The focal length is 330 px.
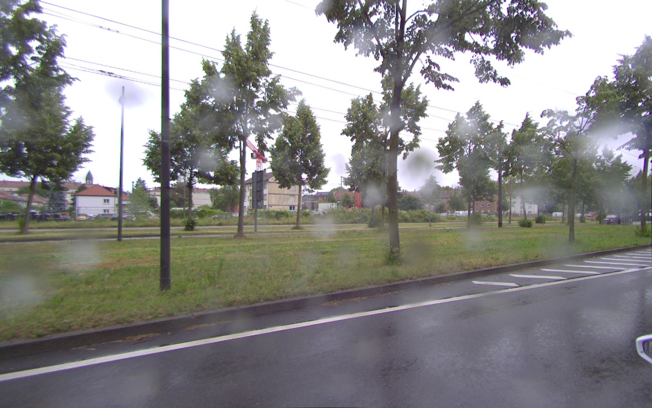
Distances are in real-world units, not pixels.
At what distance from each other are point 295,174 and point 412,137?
41.4 feet

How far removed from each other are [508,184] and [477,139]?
3350 centimetres

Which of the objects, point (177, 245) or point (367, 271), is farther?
point (177, 245)

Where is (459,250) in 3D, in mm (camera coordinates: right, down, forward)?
(4224, 1361, 10800)

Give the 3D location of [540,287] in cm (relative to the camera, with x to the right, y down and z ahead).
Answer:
(425, 156, 670)

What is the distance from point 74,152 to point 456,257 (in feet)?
81.7

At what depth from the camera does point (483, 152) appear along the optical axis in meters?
28.2

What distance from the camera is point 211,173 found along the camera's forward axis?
28308mm

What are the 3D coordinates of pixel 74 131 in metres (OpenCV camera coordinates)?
(-16.64, -4.74, 21.94)

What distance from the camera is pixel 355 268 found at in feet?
26.8

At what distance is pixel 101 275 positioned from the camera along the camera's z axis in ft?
24.3

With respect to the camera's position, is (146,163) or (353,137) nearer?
(353,137)

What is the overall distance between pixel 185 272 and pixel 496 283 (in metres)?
6.62

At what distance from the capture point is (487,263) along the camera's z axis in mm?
8243

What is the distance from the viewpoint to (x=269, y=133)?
18641 millimetres

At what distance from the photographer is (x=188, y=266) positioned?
8662 millimetres

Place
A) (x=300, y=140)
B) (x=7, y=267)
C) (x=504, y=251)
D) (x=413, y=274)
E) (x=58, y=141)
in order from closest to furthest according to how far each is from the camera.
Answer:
(x=413, y=274) → (x=7, y=267) → (x=504, y=251) → (x=58, y=141) → (x=300, y=140)

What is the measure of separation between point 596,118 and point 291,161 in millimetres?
26901

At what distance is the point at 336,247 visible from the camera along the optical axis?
13.0 m

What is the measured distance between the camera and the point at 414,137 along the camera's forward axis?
2482 cm

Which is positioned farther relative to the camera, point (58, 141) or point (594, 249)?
point (58, 141)

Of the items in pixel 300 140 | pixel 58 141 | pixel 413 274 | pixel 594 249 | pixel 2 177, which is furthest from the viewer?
pixel 300 140

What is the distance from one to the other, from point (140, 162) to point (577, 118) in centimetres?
2745
